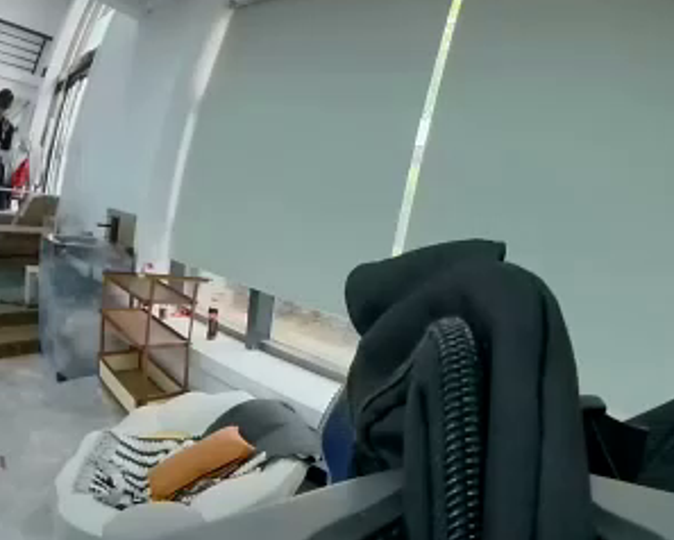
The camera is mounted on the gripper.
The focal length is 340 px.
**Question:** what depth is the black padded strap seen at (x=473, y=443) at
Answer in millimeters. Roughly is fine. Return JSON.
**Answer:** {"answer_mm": 72}

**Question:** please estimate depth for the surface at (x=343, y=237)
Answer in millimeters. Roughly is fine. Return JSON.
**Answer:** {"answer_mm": 1608}

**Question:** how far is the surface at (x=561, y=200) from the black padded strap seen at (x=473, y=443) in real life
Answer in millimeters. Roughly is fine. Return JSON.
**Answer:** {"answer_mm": 1292}

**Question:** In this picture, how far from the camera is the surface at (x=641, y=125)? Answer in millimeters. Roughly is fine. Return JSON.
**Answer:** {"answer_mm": 881}

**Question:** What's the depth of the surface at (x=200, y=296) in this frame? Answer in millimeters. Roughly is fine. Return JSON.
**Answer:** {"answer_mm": 2615}

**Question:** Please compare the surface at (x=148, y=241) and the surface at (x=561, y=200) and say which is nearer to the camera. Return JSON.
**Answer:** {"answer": "surface at (x=561, y=200)"}

